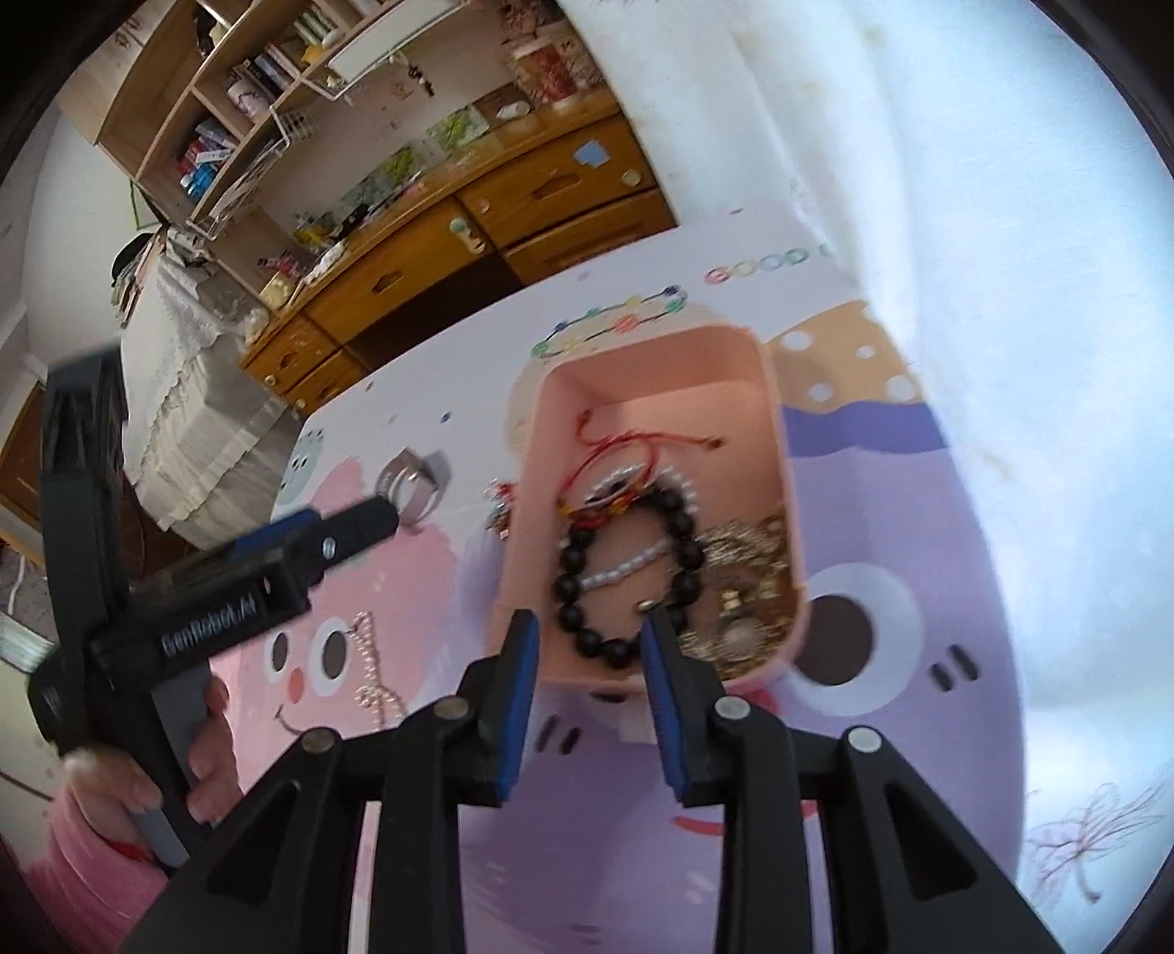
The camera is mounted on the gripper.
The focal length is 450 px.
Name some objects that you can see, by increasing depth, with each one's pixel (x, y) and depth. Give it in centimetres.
- black bead bracelet: [685, 588], 19.0 cm
- red string bracelet: [595, 514], 22.9 cm
- white pearl bracelet: [669, 475], 23.3 cm
- pink plastic tray: [718, 380], 24.9 cm
- pearl necklace: [388, 708], 26.0 cm
- wooden desk: [551, 190], 65.3 cm
- wooden shelf: [256, 236], 95.7 cm

